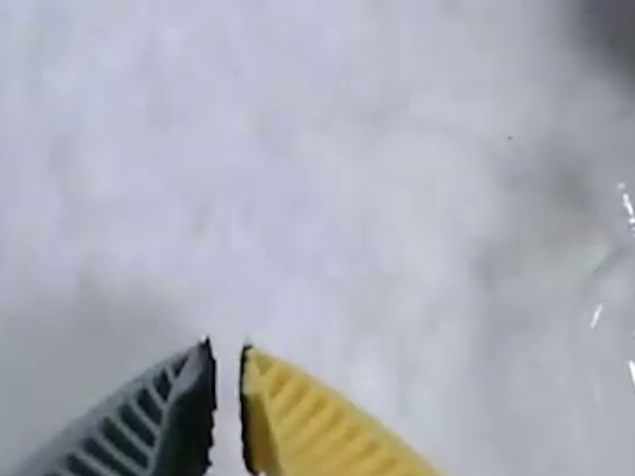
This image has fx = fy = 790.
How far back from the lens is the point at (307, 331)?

164 mm

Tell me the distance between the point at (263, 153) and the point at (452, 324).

55 mm

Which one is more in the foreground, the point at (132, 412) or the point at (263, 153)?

The point at (132, 412)

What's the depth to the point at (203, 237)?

169 mm

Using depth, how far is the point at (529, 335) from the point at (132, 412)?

91 mm

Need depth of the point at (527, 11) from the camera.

191 mm

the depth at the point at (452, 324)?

166 mm

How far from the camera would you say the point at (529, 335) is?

166 mm

